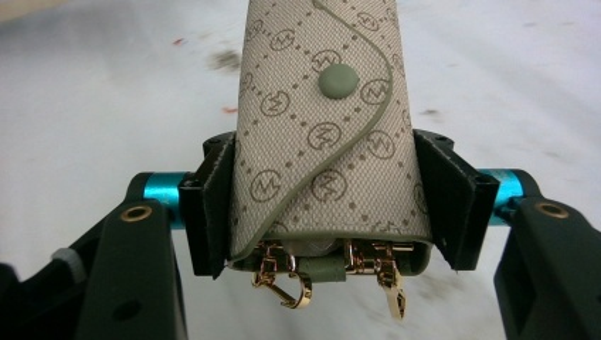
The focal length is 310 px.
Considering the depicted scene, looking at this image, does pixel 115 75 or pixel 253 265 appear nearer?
pixel 253 265

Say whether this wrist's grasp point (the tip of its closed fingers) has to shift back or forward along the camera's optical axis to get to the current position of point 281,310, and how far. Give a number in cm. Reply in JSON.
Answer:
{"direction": "forward", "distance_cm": 2.8}

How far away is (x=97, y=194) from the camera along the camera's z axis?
17.6 centimetres

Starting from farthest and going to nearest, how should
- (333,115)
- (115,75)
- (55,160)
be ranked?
(115,75) > (55,160) > (333,115)

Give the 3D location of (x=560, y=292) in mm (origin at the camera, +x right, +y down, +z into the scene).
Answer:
(44, 21, 51)

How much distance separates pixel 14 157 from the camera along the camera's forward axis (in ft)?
0.63

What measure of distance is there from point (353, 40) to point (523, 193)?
6.5cm

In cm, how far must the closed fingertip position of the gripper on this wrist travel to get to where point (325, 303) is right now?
6.2

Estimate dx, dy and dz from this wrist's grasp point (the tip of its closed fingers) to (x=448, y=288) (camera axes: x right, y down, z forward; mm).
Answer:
(61, 49, 32)

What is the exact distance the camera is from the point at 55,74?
0.782 ft

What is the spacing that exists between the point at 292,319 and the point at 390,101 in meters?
0.10

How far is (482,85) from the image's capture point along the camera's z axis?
22.4 centimetres

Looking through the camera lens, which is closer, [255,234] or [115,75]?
[255,234]

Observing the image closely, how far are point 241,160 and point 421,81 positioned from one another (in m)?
0.18

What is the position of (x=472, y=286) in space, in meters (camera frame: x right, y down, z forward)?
(0.081, 0.055, 0.144)

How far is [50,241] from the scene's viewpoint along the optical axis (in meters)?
0.16

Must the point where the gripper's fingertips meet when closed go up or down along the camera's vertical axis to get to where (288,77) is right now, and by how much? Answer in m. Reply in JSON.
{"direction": "up", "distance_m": 0.035}

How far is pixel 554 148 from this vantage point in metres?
0.19

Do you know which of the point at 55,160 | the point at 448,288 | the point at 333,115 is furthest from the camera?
the point at 55,160

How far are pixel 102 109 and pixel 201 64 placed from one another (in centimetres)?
7.8

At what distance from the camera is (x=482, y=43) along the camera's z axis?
254mm

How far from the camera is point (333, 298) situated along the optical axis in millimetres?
143

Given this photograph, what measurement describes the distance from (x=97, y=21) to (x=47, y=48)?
0.05 meters

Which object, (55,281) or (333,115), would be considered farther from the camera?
(333,115)

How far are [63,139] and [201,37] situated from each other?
0.438ft

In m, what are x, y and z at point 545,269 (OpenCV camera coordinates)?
(0.045, 0.019, 0.057)

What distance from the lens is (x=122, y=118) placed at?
21.0 centimetres
